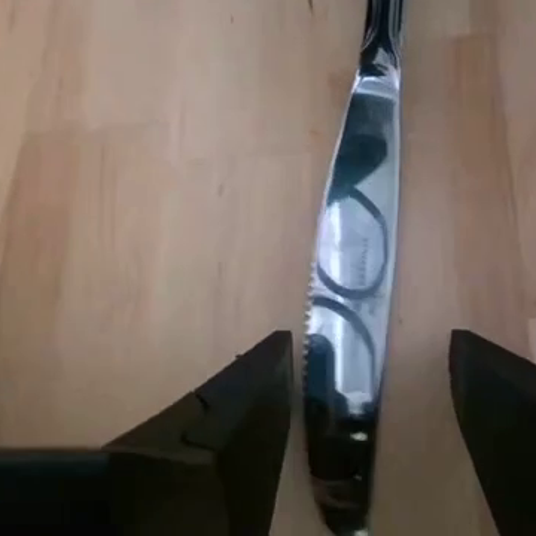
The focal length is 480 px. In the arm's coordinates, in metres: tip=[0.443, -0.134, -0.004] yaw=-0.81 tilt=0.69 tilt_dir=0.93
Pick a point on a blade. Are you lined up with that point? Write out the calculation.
Blade: pixel (353, 270)
Spot straight below the gripper: (374, 356)
Error right in the picture ≈ -0.004 m
Error up in the picture ≈ 0.019 m
Picture right, in the arm's axes = (cos(yaw), sin(yaw)) = (cos(-0.81), sin(-0.81)) = (0.689, -0.724)
Picture up, in the arm's axes = (-sin(yaw), cos(yaw)) = (0.724, 0.689)
Move = error right · picture right + error up · picture up = -0.004 · (0.689, -0.724) + 0.019 · (0.724, 0.689) = (0.011, 0.016) m
Goal = tip + move = (0.443, -0.134) + (0.011, 0.016) = (0.454, -0.118) m
Distance to move = √(0.011² + 0.016²) = 0.019 m
Lined up (within 0.02 m)? 0.019 < 0.02, so yes
